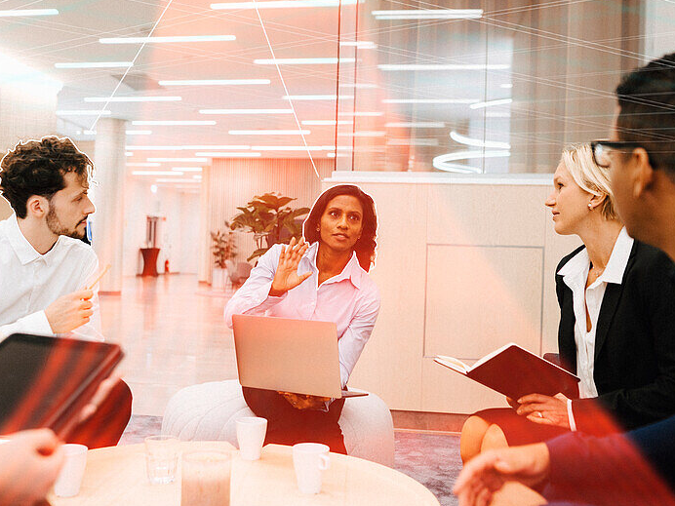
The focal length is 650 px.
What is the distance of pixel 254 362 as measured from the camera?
1862mm

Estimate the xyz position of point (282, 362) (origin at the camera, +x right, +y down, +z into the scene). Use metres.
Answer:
(-0.15, 0.30, 1.78)

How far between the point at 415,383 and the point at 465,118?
4.55ft

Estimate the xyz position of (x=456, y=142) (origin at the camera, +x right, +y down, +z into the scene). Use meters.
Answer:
(0.61, -0.57, 3.44)

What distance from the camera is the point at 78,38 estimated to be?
15.2 ft

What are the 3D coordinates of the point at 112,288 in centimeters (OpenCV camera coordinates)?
(-362, 56, 1026)

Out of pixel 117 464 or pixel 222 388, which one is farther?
pixel 222 388

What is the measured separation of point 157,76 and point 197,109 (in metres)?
1.38

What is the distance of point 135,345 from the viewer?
5.17 metres

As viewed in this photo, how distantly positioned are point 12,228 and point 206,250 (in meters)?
12.2

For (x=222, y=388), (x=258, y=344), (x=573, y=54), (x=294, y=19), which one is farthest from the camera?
(x=294, y=19)

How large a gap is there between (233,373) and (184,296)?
622cm

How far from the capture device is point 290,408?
2048 millimetres

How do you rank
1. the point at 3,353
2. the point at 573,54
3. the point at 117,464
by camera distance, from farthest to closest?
the point at 573,54, the point at 117,464, the point at 3,353

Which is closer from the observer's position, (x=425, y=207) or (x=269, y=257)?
(x=269, y=257)

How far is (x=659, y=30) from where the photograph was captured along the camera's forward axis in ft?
8.02

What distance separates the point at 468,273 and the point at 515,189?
1.51 feet

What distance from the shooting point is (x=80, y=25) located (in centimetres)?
459

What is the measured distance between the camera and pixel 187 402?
2233 mm

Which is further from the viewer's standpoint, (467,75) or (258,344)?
(467,75)

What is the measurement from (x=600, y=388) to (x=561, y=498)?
0.51m

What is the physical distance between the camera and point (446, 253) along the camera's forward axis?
3.24 metres

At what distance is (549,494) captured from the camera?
1307 millimetres
